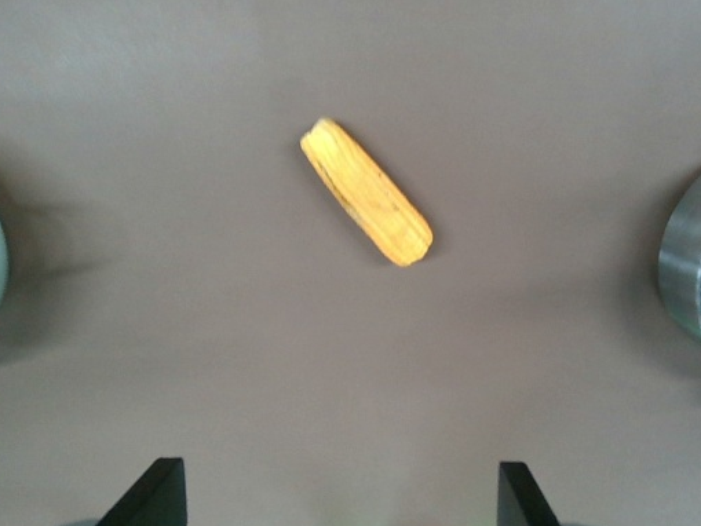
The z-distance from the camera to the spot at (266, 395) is 59.3 centimeters.
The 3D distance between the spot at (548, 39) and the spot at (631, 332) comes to 30.7 centimeters.
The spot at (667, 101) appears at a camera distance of 47.5 centimeters.
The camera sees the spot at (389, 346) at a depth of 56.6 centimeters.
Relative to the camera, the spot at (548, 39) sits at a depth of 46.8 centimeters.
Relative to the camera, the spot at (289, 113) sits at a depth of 50.4 centimeters.
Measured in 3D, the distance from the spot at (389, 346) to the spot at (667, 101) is 35.7 centimeters.
